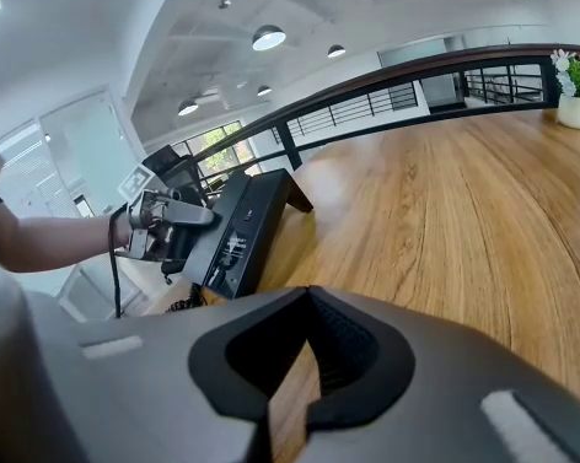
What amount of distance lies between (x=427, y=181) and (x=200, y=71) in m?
5.24

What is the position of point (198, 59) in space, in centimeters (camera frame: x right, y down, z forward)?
(-208.2, -351.2, 275.3)

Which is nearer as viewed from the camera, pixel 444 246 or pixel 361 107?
pixel 444 246

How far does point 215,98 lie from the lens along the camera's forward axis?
3.90m

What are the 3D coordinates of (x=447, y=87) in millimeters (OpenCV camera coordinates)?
(4067, -3572, 2884)

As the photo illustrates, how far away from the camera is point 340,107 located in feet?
13.74

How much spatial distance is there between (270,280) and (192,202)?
138.9 centimetres

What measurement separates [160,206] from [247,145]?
5816 millimetres

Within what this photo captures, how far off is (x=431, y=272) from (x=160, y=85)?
514.2 cm

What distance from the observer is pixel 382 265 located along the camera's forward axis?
18.2cm

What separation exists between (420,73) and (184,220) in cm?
81.2

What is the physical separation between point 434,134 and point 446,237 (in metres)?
0.40

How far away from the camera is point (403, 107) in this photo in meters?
3.47

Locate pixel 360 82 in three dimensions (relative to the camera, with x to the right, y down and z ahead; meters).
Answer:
(0.262, -0.557, 0.532)

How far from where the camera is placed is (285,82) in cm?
444.0

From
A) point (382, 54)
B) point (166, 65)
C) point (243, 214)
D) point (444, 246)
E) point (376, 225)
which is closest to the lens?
point (444, 246)

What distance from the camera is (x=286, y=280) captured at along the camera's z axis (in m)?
0.23

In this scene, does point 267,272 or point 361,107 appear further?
point 361,107

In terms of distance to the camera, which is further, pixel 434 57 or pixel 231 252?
pixel 434 57

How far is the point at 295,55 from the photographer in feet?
11.59

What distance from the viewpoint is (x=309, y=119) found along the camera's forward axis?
4.86 m

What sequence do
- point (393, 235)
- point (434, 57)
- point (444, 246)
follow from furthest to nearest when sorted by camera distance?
point (434, 57) → point (393, 235) → point (444, 246)

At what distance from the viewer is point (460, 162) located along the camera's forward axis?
0.773 ft
